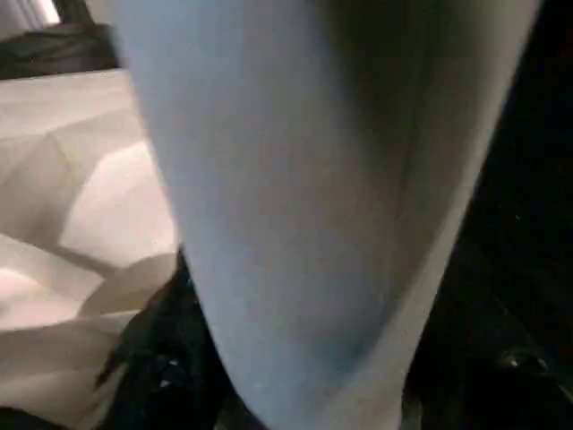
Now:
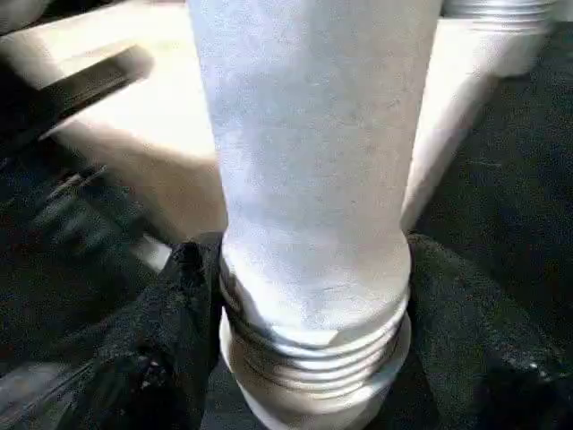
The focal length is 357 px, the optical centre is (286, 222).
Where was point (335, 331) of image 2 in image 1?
out of view
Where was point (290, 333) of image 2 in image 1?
out of view
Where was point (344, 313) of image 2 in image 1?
out of view
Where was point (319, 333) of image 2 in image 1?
out of view
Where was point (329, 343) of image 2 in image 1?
out of view
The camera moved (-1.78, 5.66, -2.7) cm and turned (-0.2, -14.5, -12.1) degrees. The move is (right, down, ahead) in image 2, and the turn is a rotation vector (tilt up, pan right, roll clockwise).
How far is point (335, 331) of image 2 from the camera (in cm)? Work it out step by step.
Match in image 1: out of view, so can't triangulate
Estimated depth ≈ 7.6 cm
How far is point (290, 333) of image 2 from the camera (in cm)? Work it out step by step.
Match in image 1: out of view, so can't triangulate
Estimated depth ≈ 7.8 cm
